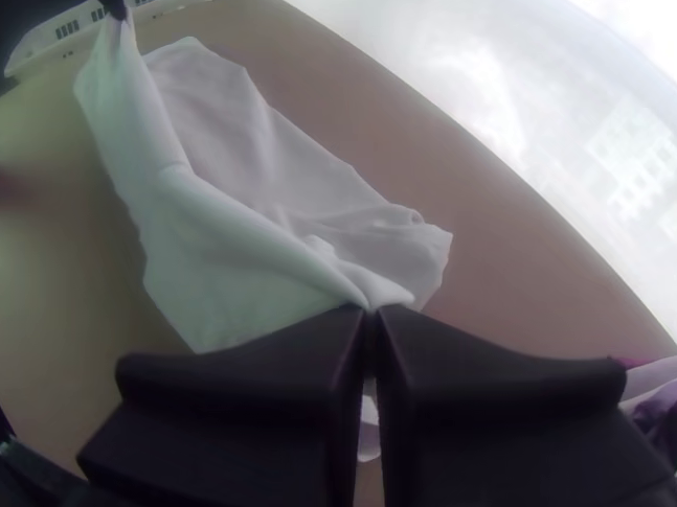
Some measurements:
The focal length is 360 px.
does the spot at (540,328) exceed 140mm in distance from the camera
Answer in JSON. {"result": true}
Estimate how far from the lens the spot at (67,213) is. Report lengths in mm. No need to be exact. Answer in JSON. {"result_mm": 336}
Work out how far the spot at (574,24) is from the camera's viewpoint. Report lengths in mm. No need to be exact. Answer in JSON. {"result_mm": 361}
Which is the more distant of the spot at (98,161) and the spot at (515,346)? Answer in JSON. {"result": "spot at (98,161)"}
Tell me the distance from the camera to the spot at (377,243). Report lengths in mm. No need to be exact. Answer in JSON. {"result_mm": 320}
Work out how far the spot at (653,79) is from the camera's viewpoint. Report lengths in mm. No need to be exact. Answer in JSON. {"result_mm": 307}
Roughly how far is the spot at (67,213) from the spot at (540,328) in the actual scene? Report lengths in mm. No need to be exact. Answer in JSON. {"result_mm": 544}
